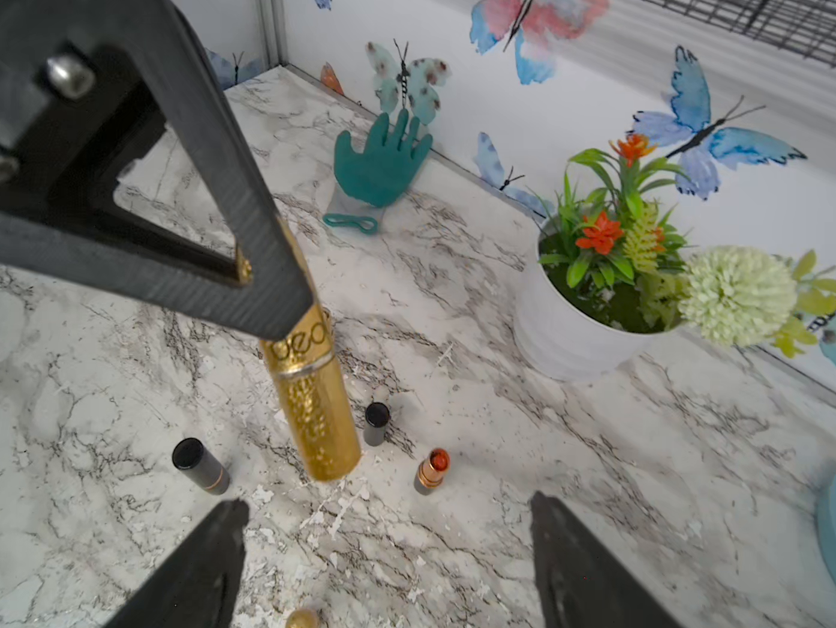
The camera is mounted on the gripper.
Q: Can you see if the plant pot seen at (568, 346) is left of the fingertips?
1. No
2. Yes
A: 1
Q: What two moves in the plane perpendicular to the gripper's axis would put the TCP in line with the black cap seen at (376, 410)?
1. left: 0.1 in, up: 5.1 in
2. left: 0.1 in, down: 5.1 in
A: 2
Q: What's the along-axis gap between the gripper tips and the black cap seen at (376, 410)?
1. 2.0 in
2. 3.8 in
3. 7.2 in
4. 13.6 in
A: 3
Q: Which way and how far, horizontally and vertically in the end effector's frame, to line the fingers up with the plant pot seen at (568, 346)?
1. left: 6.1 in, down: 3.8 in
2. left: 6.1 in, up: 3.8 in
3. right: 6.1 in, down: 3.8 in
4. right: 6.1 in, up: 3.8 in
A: 3
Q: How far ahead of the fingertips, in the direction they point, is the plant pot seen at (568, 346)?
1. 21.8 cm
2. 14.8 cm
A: 1
